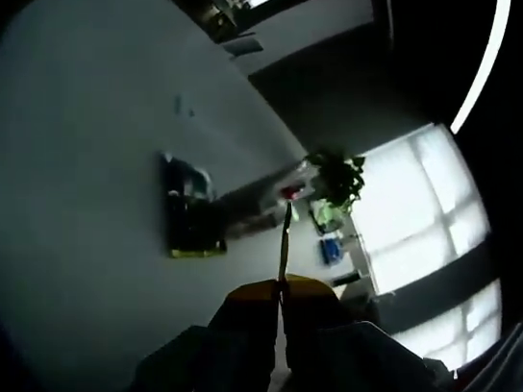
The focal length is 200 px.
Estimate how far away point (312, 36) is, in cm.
226.4
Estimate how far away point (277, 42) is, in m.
2.280
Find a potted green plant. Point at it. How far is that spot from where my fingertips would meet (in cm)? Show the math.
Where the fingertips would meet: at (276, 261), depth ≈ 12.4 cm
Potted green plant: at (339, 183), depth ≈ 108.1 cm
Ahead = object depth - fingertip depth = 108.1 - 12.4 = 95.7 cm
Right of the fingertips ≈ 32.5 cm
Down from the fingertips ≈ -5.0 cm
Distance = √(ahead² + right² + down²) = √(95.7² + 32.5² + (-5.0)²) = 101.2 cm
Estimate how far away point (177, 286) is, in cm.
20.5
